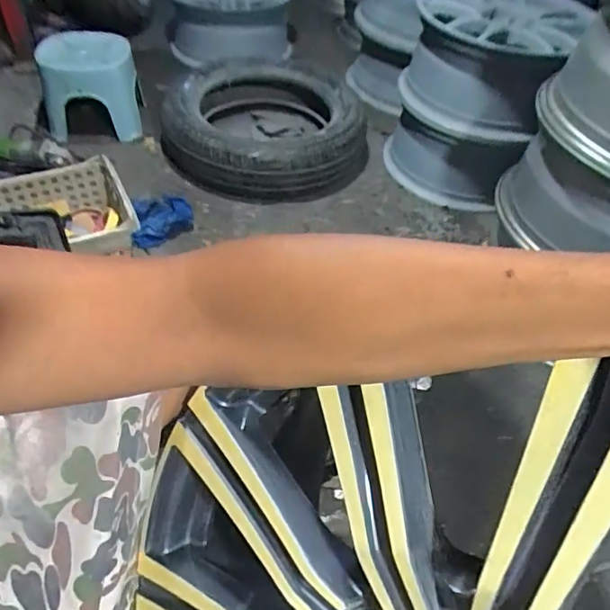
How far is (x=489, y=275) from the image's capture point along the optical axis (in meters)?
0.212

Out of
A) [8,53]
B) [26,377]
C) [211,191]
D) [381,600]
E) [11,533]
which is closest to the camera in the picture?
[26,377]

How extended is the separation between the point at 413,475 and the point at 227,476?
172 millimetres

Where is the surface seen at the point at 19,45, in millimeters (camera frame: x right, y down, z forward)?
(-983, -893, 1772)

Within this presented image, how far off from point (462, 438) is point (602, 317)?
783 mm

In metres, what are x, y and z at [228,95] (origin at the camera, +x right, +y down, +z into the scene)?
(-0.262, -0.712, 1.753)

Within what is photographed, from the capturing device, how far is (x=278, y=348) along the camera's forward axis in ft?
0.799

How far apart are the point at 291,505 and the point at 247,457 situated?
51 millimetres

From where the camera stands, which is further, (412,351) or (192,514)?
(192,514)

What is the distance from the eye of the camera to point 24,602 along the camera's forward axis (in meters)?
0.392

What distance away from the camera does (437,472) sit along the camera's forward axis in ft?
3.049

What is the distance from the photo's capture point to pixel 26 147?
4.527 feet

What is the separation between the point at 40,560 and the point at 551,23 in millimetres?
1360

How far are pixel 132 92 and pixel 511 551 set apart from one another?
157.7 cm

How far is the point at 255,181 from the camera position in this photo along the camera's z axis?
53.35 inches

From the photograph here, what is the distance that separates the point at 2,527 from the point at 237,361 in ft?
0.883

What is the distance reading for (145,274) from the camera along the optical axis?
244 millimetres

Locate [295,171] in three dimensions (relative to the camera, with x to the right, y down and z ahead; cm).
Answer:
(-2.4, -34.4, 132.4)

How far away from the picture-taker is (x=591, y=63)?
73.1 centimetres

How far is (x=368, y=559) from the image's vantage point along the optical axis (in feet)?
1.136

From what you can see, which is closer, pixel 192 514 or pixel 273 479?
pixel 273 479

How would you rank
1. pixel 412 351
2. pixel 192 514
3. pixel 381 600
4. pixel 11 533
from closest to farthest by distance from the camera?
pixel 412 351, pixel 381 600, pixel 11 533, pixel 192 514

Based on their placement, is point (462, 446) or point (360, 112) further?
point (360, 112)
